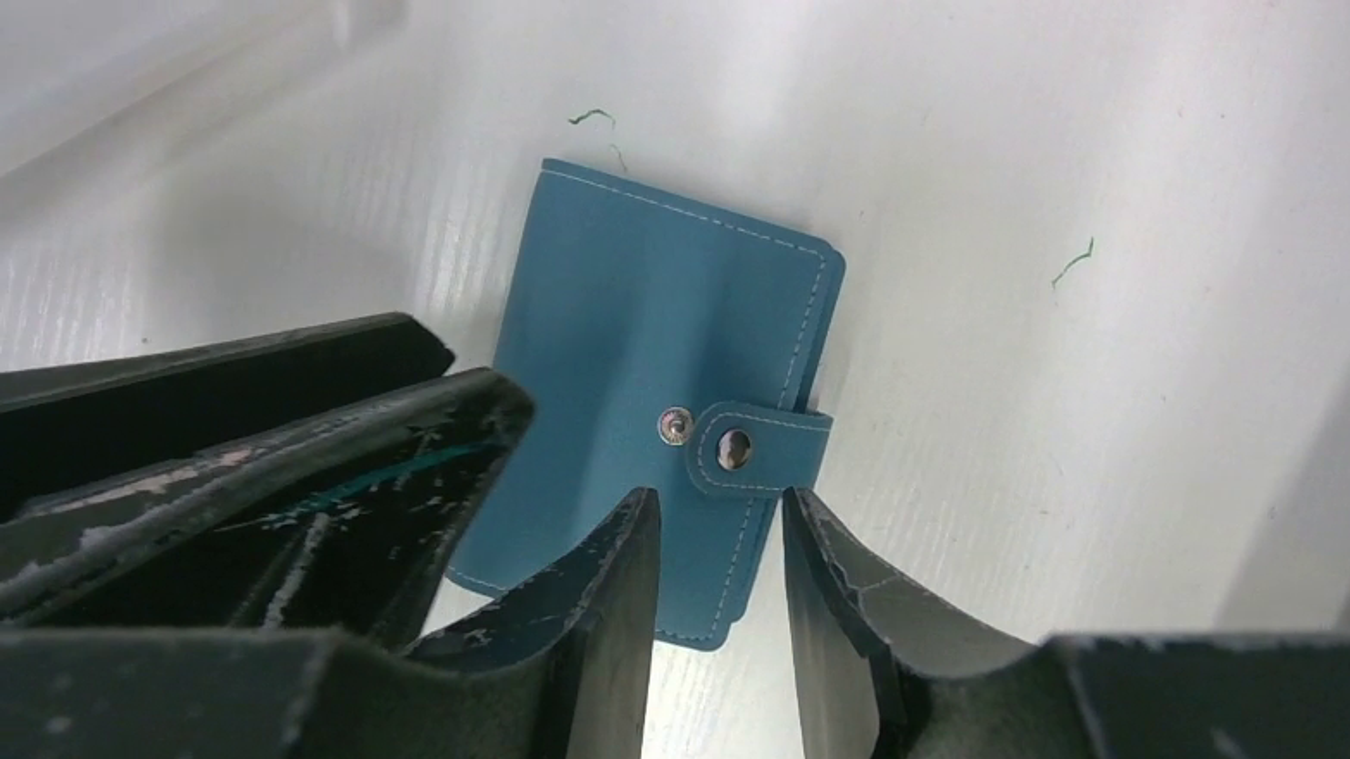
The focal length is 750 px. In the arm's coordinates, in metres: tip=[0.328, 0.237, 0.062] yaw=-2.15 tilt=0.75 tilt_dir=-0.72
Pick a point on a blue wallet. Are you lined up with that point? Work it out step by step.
Blue wallet: at (673, 294)
Where the gripper would land if lowered vertically: (706, 473)
Gap right in the image: about -0.007 m
Gap up in the image: about 0.041 m
Image right, in the arm's axes = (cos(yaw), sin(yaw)) = (cos(-2.15), sin(-2.15)) = (-0.547, -0.837)
Image up, in the arm's axes = (-sin(yaw), cos(yaw)) = (0.837, -0.547)
Move = gap right * image right + gap up * image up = -0.007 * (-0.547, -0.837) + 0.041 * (0.837, -0.547) = (0.038, -0.017) m
Goal = tip + move = (0.328, 0.237) + (0.038, -0.017) = (0.366, 0.220) m
Length of the move = sqrt(0.038^2 + (-0.017)^2) = 0.042 m
Lined up (within 0.02 m)? 0.042 >= 0.02, so no
